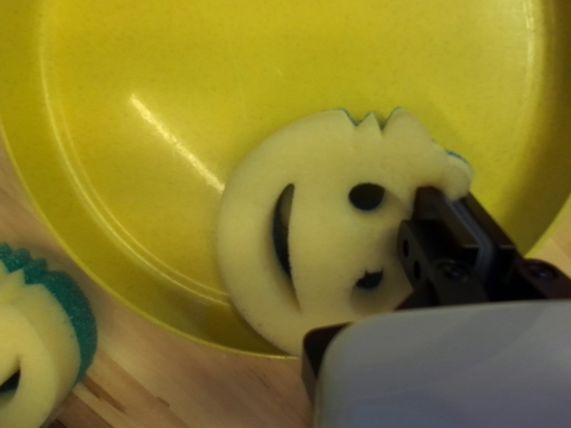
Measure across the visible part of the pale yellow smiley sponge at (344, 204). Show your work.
True size ≈ 10.8 cm
Edges: (245, 318), (419, 120)
Size in the image = √((419 − 245)² + (318 − 120)²) = 264 px
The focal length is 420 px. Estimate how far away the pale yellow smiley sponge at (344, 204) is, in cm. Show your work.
Distance from the camera = focal length × true size / size in the image = 420 × 10.8 / 264 = 17.2 cm
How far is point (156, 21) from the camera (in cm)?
18.7
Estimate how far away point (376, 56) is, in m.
0.181
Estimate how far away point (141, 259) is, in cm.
21.2
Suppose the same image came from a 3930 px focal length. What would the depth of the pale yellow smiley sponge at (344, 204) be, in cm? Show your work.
Distance from the camera = focal length × true size / size in the image = 3930 × 10.8 / 264 = 160.8 cm
